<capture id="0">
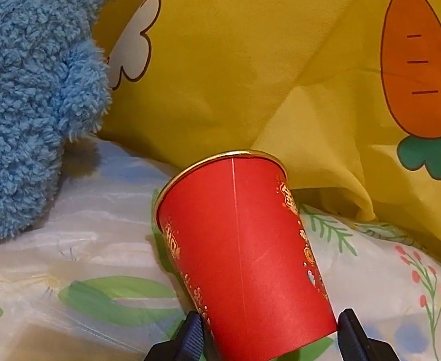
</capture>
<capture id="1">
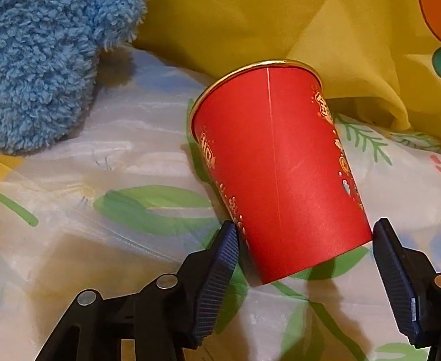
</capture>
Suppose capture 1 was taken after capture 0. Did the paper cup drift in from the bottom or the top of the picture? the bottom
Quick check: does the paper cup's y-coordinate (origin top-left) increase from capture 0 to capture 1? no
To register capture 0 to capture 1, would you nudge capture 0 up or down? up
